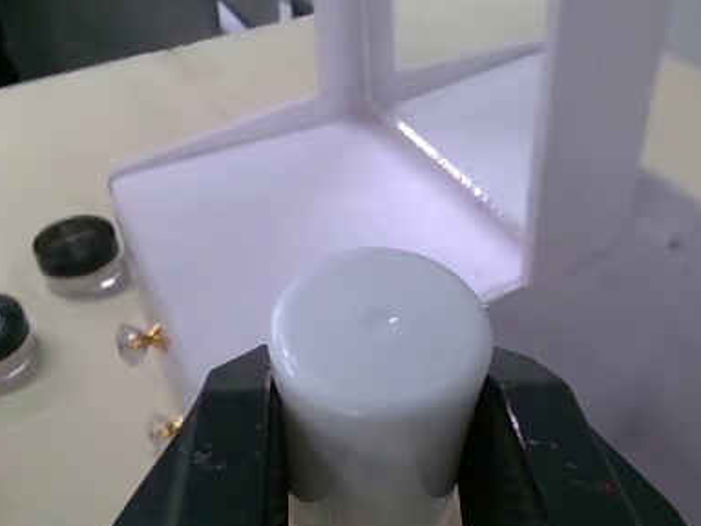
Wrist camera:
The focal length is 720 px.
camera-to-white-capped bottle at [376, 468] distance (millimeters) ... 80
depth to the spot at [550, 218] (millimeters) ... 213
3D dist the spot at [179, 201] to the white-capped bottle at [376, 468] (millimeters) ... 229
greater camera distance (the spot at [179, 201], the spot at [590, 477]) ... spot at [179, 201]
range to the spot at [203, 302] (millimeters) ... 242
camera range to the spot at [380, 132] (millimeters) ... 325
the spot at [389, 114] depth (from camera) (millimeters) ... 333
